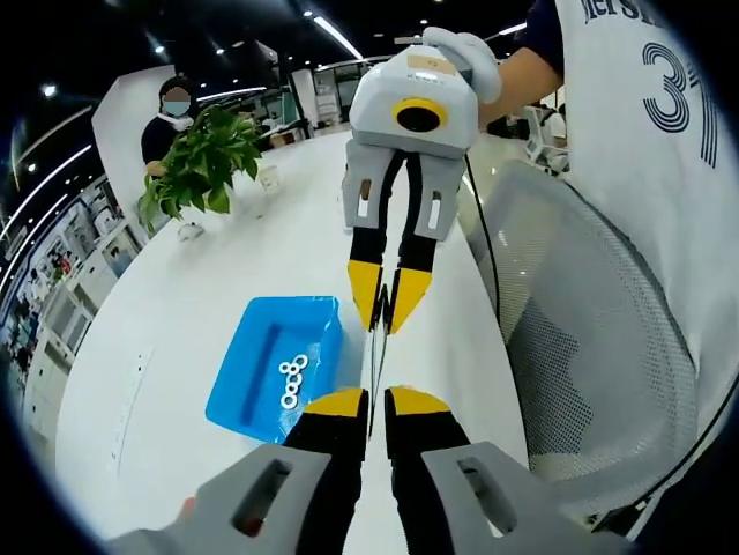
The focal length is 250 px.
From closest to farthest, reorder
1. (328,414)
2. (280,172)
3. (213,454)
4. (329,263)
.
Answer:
1. (328,414)
2. (213,454)
3. (329,263)
4. (280,172)

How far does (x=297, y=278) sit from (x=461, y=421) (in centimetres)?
31.7

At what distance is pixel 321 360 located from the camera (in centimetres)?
22.2

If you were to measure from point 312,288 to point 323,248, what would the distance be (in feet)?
0.337

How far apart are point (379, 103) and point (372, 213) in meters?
0.071

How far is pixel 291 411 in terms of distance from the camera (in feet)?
0.736

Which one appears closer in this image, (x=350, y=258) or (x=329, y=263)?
(x=350, y=258)

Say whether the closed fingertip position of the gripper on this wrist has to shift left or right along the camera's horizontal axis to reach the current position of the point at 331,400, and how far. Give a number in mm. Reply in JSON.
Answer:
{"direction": "left", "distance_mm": 21}

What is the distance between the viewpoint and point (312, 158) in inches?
38.33

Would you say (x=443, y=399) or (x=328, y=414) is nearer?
(x=328, y=414)

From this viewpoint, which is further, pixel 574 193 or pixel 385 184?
pixel 574 193

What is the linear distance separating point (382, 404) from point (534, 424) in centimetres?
17.9

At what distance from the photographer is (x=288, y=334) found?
0.995 ft

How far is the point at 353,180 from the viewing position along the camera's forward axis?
0.154 m

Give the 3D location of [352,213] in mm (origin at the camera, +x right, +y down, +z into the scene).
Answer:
(-13, -43, 154)

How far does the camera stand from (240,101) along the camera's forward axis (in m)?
3.816

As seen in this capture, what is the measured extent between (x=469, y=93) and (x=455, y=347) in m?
0.244

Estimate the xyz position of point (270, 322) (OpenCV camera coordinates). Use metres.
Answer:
(-0.139, 0.058, 0.308)

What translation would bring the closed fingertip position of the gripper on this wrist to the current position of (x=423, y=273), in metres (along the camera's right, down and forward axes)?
(0.028, -0.062, 0.038)

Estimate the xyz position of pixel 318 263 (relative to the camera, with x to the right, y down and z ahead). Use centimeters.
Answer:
(-9.3, -2.8, 40.7)

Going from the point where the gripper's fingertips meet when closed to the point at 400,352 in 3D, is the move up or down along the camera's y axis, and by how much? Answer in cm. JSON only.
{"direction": "down", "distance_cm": 2.4}

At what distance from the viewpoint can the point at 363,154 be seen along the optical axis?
0.150m

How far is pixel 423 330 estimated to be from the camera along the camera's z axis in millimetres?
282

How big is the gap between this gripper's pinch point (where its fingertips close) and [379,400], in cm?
12.9

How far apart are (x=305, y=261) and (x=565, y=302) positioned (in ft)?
1.323

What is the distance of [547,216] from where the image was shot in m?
0.250

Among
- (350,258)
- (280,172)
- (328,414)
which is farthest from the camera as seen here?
(280,172)
